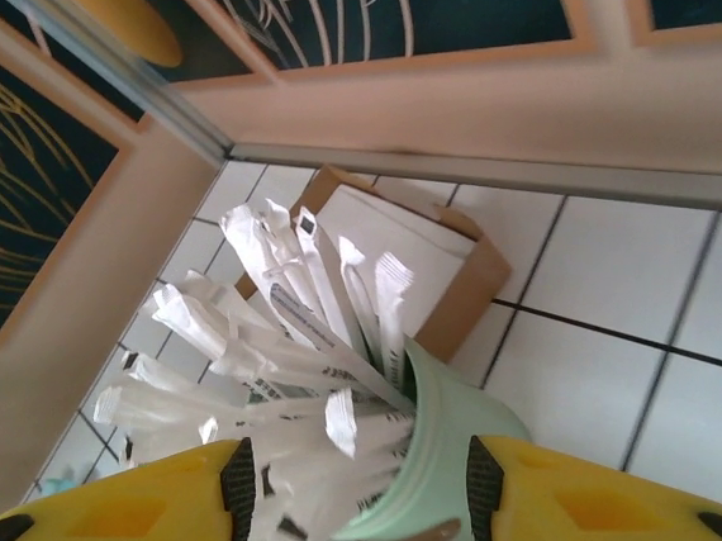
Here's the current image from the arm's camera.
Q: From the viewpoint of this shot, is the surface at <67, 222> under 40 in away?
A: yes
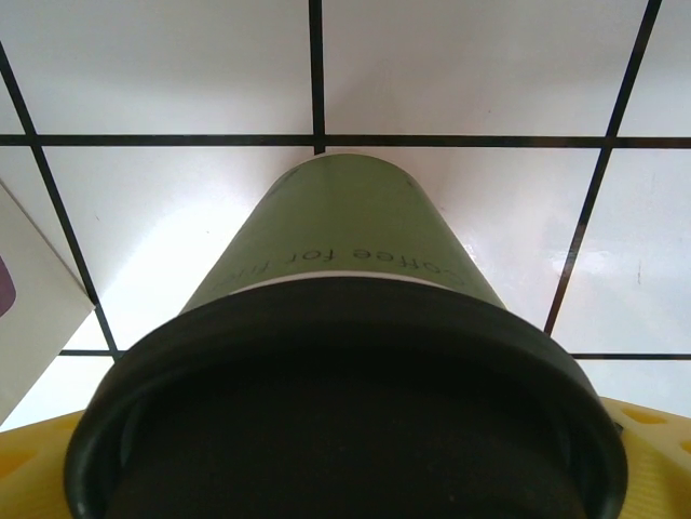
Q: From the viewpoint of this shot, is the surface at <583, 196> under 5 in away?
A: no
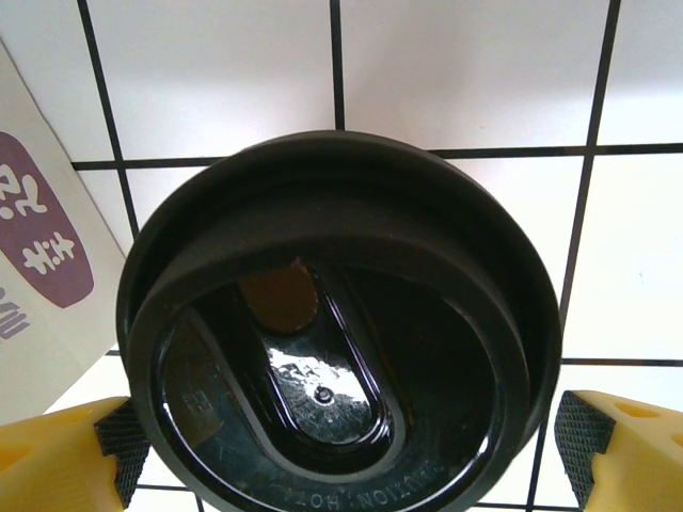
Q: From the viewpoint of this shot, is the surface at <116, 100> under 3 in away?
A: no
